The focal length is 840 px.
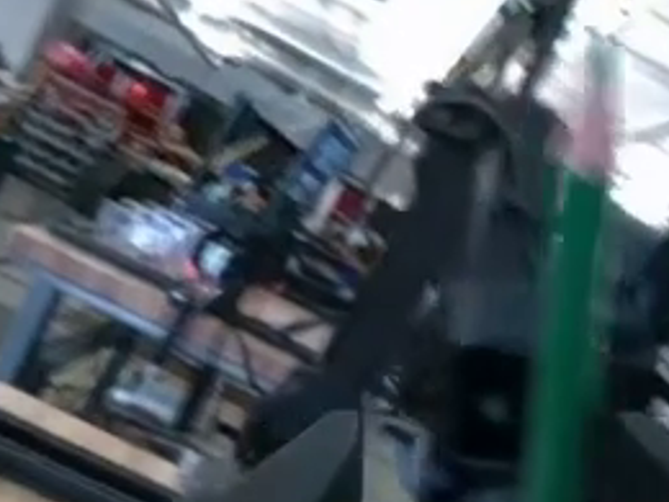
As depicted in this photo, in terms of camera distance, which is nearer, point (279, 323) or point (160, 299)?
point (160, 299)

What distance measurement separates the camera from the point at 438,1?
4786mm

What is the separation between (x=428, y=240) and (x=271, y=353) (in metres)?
1.117

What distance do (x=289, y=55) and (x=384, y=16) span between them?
23.36 inches

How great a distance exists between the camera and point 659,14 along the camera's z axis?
3819 mm

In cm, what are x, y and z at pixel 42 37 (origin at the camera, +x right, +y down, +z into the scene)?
(-159.5, -117.2, 489.3)

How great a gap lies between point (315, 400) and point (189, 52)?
4522 millimetres

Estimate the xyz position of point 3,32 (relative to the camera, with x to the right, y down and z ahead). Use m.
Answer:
(-1.796, -1.192, 4.881)

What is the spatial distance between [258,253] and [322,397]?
1.135 meters

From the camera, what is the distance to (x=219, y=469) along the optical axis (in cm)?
73.6

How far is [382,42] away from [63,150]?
1.911 meters

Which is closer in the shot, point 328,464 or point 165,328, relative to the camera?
point 328,464

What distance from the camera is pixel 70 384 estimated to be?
8.021 feet

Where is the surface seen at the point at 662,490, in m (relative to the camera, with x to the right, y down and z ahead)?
(0.034, 0.025, 0.082)

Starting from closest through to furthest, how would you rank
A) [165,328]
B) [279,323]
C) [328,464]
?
[328,464] < [165,328] < [279,323]

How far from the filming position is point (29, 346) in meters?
1.682

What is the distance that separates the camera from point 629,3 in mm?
3852

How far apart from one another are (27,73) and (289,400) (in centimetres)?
469.9

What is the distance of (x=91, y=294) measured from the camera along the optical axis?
1682 millimetres

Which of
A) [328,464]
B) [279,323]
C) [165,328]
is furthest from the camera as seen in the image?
[279,323]

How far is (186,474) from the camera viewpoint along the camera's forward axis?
768mm

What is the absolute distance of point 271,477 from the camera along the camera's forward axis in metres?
0.083
